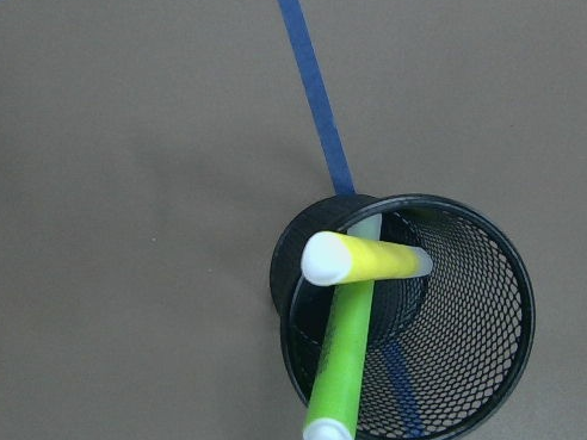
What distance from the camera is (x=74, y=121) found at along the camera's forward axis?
25.8 cm

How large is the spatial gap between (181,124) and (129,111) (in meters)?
0.025

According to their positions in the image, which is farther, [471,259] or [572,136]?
[572,136]

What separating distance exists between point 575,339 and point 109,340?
0.811 feet

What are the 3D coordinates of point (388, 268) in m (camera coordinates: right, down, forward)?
(0.033, 0.017, 0.192)

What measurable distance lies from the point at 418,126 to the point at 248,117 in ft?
0.282

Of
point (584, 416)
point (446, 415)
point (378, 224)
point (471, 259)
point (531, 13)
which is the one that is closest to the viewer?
point (446, 415)

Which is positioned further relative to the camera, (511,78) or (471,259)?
(511,78)

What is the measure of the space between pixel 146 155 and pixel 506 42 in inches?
7.50

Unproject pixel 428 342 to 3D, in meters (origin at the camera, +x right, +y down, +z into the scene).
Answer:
(0.064, 0.058, 0.258)

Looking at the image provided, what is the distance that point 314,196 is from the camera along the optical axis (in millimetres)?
275

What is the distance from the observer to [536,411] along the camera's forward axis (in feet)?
0.987

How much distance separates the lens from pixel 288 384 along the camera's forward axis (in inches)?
11.09

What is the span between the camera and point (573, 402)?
303 millimetres

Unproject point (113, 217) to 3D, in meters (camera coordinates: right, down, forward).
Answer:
(-0.085, -0.001, 0.264)

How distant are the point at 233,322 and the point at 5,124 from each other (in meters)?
0.140

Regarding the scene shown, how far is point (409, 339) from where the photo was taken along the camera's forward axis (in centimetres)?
27.2

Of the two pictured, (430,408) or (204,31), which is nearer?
(430,408)

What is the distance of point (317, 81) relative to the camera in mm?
270

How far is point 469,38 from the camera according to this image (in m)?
0.278

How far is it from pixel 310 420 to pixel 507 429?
0.630 feet

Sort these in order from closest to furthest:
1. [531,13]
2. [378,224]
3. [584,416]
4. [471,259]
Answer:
[471,259] < [378,224] < [531,13] < [584,416]

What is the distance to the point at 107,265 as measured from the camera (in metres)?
0.266
